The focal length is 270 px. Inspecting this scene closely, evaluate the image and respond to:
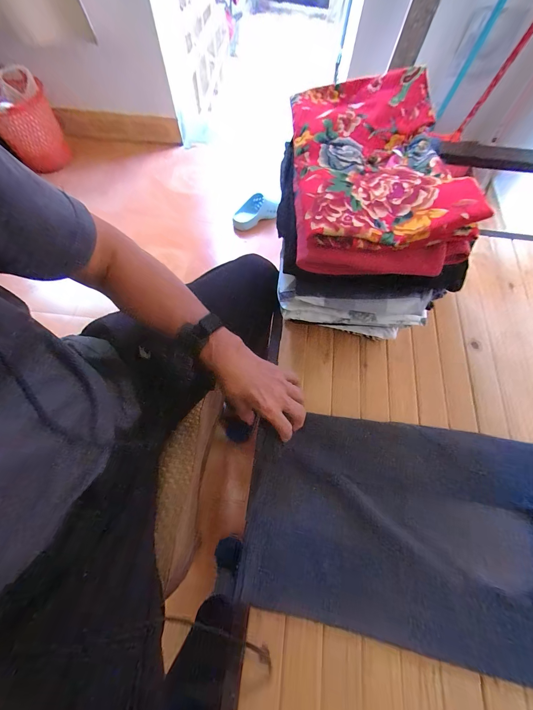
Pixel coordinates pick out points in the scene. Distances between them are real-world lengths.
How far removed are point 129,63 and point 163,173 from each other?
1.201 ft

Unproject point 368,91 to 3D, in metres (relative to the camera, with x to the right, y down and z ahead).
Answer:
(0.161, -0.416, 0.431)

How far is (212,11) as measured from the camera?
1682 millimetres

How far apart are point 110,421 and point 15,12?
148.1 cm

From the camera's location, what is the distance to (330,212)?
31.6 cm

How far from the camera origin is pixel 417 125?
1.372ft

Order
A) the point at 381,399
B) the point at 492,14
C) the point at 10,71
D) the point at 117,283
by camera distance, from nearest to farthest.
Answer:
the point at 117,283 → the point at 381,399 → the point at 492,14 → the point at 10,71

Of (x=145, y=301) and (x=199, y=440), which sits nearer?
(x=145, y=301)

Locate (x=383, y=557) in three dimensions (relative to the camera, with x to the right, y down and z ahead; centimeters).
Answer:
(16.4, 28.3, 38.2)

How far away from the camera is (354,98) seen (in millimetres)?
431

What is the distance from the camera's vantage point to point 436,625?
348mm

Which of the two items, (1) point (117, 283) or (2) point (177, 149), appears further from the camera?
(2) point (177, 149)

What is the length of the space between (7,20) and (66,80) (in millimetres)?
185

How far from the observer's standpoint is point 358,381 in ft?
1.64

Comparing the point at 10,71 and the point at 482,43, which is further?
the point at 10,71

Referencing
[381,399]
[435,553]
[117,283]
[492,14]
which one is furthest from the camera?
[492,14]

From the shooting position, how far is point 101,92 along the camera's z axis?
109.8 centimetres

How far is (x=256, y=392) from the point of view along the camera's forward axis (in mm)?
380

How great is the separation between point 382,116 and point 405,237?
0.25 m

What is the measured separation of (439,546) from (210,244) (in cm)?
118.1

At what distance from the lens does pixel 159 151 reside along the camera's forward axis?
137.3 cm

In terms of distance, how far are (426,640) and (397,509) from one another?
0.14 m

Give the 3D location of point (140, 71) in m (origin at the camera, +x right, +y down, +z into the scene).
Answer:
(-0.483, -1.084, 1.047)
